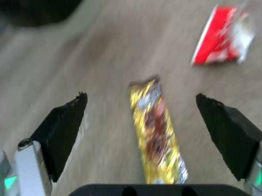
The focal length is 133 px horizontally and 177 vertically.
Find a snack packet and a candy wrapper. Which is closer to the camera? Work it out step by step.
Snack packet: at (220, 46), depth ≈ 30.2 cm
Candy wrapper: at (157, 130), depth ≈ 26.9 cm
Depths: 26.9 < 30.2
Closer to the camera: candy wrapper
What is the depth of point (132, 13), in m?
0.442
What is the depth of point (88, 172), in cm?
27.8
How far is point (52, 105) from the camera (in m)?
0.365
